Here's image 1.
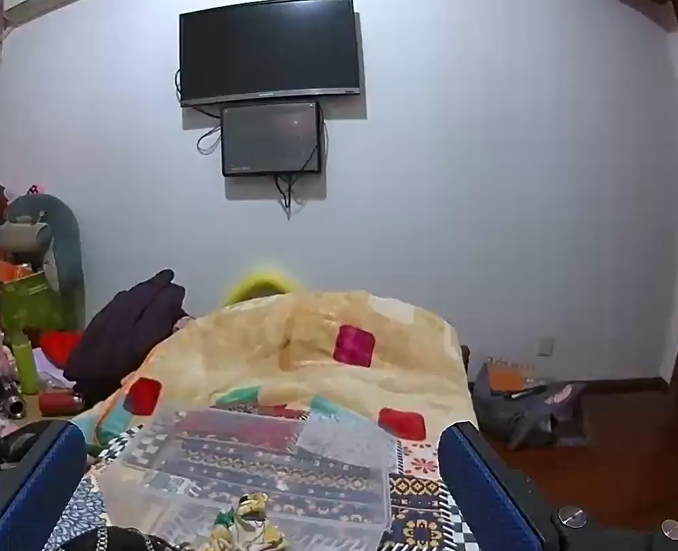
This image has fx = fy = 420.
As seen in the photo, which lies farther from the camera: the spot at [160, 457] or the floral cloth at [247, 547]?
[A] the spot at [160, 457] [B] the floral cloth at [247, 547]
A
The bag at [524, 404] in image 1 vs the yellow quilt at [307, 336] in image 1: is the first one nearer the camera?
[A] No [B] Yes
A
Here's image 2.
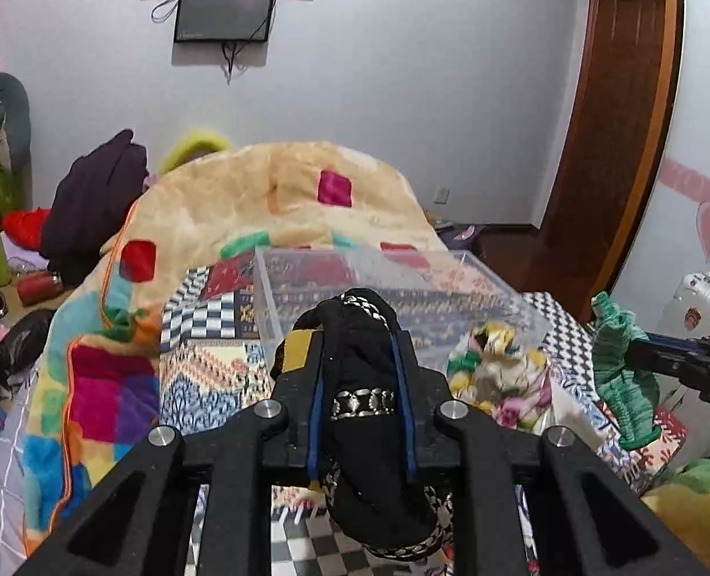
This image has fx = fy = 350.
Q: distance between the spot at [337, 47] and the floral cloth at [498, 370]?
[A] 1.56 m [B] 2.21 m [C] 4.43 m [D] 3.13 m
A
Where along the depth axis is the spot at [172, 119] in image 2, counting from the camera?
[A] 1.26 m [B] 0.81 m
A
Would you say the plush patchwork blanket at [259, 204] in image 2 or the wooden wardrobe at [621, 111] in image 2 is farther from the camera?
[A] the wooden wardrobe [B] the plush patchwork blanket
A
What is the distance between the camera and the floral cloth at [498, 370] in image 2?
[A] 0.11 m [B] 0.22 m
B
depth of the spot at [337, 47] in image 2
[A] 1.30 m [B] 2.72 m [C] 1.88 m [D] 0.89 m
A
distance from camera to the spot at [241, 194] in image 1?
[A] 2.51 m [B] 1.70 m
B
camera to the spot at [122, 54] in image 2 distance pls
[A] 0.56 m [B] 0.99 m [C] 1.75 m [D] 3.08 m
B
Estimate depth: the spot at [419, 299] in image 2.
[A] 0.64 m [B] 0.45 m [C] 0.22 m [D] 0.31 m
B
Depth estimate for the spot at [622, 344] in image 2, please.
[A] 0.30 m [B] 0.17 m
B
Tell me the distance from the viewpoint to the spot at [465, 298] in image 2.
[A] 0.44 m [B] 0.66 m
A
